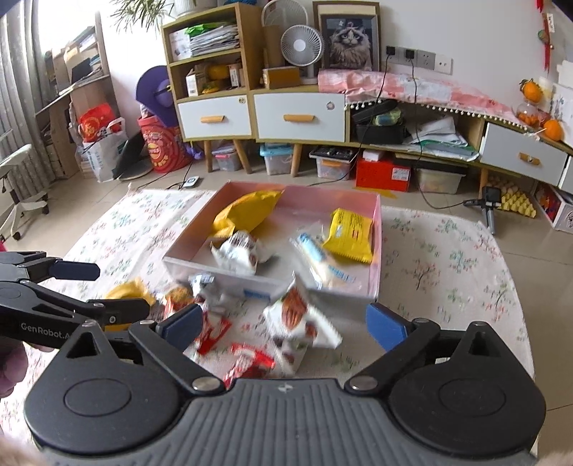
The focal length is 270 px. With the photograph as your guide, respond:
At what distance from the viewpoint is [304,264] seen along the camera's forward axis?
0.33 m

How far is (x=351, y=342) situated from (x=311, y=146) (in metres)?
1.00

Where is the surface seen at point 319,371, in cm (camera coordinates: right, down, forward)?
(3.4, 12.1, 23.2)

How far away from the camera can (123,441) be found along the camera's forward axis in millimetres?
32

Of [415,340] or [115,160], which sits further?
[115,160]

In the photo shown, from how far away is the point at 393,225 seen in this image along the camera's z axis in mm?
386

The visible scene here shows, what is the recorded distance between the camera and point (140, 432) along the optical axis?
0.04 metres

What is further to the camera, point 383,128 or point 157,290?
point 383,128

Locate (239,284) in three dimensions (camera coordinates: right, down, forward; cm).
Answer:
(-4.7, 4.3, 28.0)

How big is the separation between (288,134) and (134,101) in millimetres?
1149

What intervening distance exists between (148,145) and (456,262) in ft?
4.92

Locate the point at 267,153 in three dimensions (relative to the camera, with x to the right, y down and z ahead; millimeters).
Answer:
(-74, -395, 1126)

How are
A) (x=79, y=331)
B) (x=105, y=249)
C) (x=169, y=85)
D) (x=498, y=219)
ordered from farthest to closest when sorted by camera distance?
(x=169, y=85), (x=498, y=219), (x=105, y=249), (x=79, y=331)

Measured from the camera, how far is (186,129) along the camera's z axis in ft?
3.68

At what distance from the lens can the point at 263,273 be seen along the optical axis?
330 mm

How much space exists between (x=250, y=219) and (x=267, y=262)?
6.5 cm

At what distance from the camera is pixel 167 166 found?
1338 mm

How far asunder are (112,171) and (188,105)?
798 millimetres

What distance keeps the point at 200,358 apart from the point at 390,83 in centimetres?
100.9

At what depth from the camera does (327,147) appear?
1.06 metres

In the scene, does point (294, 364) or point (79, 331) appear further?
point (294, 364)

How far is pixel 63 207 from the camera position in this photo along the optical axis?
1.31 metres

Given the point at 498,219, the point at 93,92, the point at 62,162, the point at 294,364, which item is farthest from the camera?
the point at 62,162
